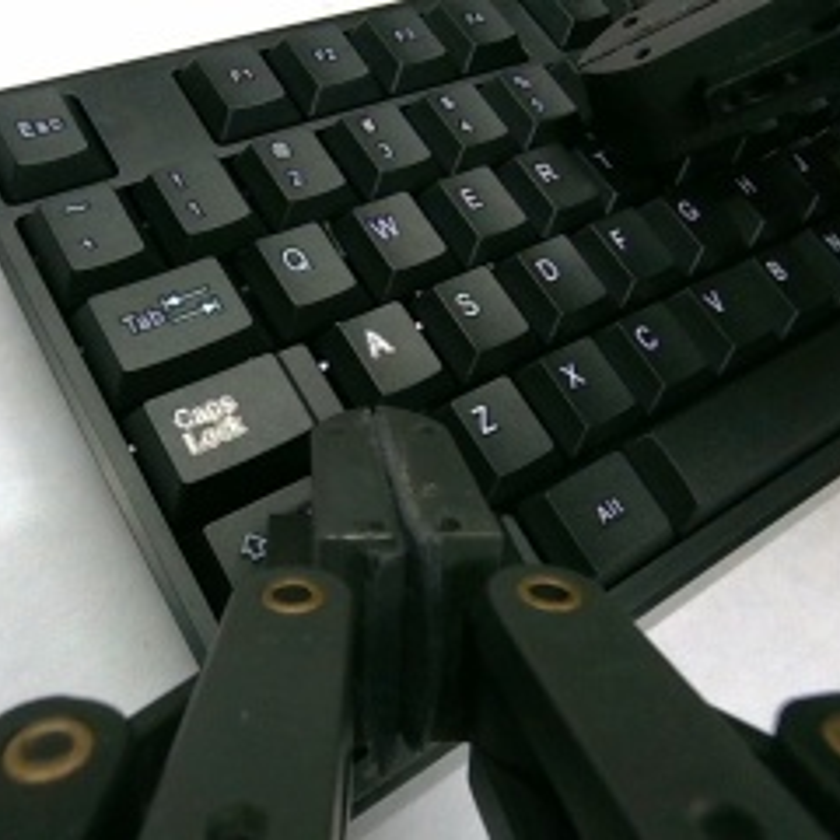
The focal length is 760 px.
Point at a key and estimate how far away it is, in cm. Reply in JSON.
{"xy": [166, 330], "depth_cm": 11.4}
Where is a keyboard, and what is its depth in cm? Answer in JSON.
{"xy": [320, 218], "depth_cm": 13.4}
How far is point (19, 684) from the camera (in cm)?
10.8
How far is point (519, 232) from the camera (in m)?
0.139
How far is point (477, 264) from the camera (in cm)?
13.7
